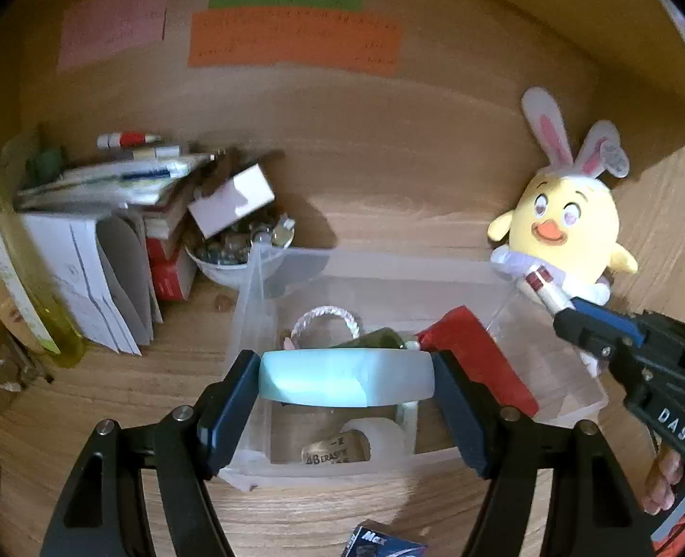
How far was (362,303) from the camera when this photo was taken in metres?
0.26

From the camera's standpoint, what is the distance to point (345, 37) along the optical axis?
20.9 centimetres

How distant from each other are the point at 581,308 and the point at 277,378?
0.570 feet

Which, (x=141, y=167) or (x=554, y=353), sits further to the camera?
(x=554, y=353)

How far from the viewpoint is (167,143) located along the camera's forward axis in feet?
0.75

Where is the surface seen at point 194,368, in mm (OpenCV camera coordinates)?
(-121, 73, 209)

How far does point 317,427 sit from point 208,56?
1.099ft

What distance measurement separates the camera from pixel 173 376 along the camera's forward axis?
199 mm

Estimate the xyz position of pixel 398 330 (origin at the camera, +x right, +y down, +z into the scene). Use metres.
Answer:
(0.052, 0.048, 0.267)

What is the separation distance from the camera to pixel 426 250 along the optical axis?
39.3cm

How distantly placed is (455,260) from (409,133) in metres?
0.15

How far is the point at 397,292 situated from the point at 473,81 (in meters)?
0.25

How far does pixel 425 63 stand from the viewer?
23.4cm

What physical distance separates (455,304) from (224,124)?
0.29m

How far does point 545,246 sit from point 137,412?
0.43 meters

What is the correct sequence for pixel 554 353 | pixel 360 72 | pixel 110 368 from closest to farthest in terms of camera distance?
pixel 110 368 < pixel 360 72 < pixel 554 353

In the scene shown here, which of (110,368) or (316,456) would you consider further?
(110,368)

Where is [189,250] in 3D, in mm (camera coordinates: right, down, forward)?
(-138, -25, 237)

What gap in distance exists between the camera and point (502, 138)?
0.975 feet

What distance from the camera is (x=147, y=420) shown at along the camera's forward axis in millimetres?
164

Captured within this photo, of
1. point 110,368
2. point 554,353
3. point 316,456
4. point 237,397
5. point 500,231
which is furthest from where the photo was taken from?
point 500,231

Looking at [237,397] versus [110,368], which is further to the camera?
[110,368]

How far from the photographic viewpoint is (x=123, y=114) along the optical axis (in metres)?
0.20
